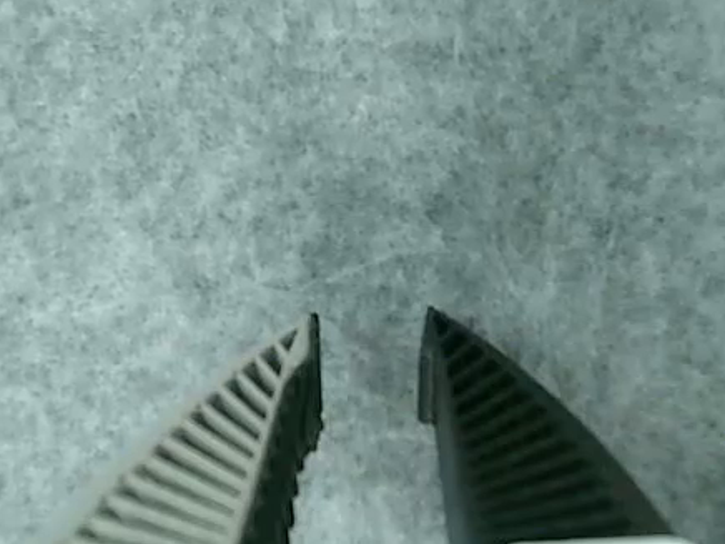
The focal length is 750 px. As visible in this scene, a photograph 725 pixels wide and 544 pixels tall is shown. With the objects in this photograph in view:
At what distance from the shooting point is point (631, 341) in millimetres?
128

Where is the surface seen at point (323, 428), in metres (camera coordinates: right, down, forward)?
(-0.007, 0.027, 0.131)

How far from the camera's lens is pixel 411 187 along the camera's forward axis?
0.126 metres

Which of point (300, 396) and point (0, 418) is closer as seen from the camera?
point (300, 396)

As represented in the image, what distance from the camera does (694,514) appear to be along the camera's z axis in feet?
0.428

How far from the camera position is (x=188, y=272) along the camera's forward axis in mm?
129

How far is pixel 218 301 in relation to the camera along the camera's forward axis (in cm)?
12.9

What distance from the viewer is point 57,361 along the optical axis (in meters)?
0.132

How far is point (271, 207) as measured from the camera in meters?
0.127

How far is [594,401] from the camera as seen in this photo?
12.9cm

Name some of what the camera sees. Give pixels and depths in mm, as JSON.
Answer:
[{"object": "grey felt", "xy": [368, 45], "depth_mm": 123}]

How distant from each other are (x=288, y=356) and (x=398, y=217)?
0.033 m

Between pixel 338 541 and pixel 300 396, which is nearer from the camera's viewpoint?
pixel 300 396

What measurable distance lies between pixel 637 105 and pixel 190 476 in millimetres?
90

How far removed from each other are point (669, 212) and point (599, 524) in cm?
6.2

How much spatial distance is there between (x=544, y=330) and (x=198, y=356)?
0.059 m

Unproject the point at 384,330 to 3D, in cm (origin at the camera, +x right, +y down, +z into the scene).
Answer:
(0.4, 1.0, 12.9)
